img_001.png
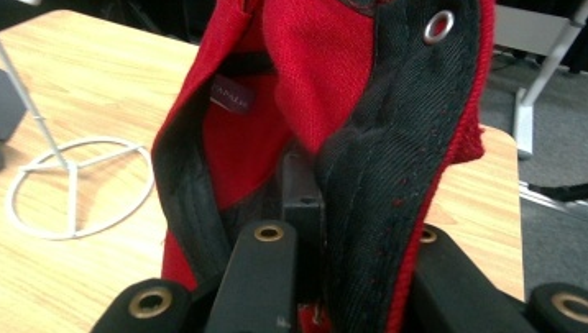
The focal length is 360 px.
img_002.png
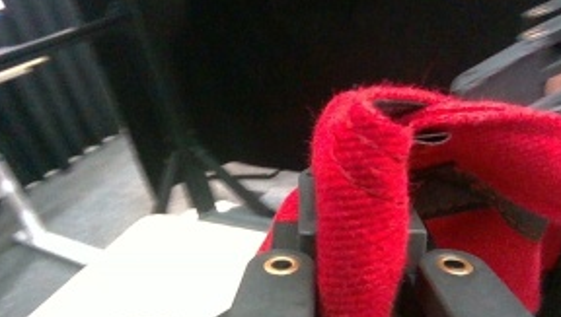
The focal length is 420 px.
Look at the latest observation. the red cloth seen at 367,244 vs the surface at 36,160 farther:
surface at 36,160
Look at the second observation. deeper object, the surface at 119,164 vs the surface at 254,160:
surface at 119,164
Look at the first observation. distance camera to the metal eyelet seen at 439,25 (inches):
2.8
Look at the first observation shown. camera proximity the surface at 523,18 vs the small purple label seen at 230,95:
small purple label seen at 230,95
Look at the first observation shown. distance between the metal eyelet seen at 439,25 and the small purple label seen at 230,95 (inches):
3.7
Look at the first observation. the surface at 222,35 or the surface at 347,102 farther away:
surface at 222,35
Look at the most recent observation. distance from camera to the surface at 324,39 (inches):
52.2
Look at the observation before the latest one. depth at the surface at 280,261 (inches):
2.6
